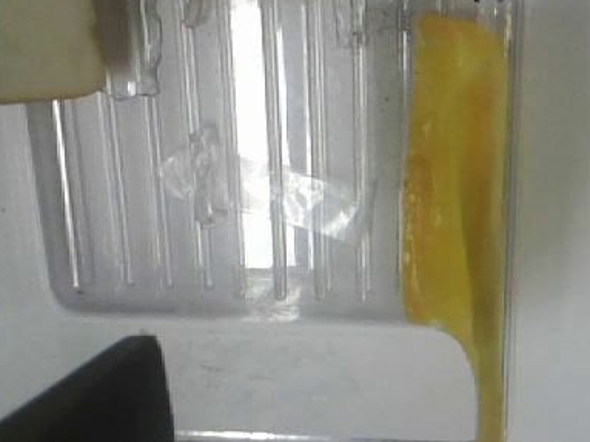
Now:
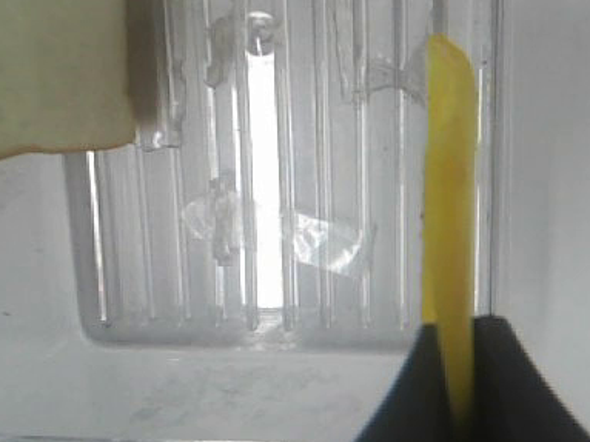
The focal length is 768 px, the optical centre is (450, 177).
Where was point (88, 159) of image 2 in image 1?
[54, 109]
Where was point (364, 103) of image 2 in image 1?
[362, 47]
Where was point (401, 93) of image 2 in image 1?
[404, 35]
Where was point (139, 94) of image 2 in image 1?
[107, 36]
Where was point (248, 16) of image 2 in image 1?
out of view
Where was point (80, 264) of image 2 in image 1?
[48, 225]
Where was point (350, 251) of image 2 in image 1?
[347, 213]
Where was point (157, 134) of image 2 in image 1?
[130, 81]
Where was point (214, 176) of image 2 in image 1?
[195, 128]
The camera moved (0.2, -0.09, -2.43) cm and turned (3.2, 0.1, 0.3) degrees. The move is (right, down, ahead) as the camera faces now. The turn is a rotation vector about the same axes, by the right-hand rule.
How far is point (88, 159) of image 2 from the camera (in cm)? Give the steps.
In image 1: (54, 109)
Lens distortion: small
Corrected for the turn = (54, 109) rotated by (-3.2, -0.1, -0.3) degrees = (53, 154)
Parallax in x = 53 - 88 = -35 px
Pixels from centre = 53 - 450 = -397 px
Depth = (focal length * move right - pixels from centre * move ahead) / parallax = (768 * 0.2 - (-397) * (-2.43)) / (-35) = (153.6 - 964.71) / (-35) = -811.11 / (-35) = 23.2 cm
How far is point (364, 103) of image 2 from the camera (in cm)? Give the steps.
In image 1: (362, 47)
Lens distortion: small
Corrected for the turn = (362, 47) rotated by (-3.2, -0.1, -0.3) degrees = (361, 91)
Parallax in y = 91 - 103 = -12 px
Pixels from centre = 91 - 177 = -86 px
Depth = (focal length * move down - pixels from centre * move ahead) / parallax = (768 * (-0.09) - (-86) * (-2.43)) / (-12) = (-69.12 - 208.98) / (-12) = -278.1 / (-12) = 23.2 cm
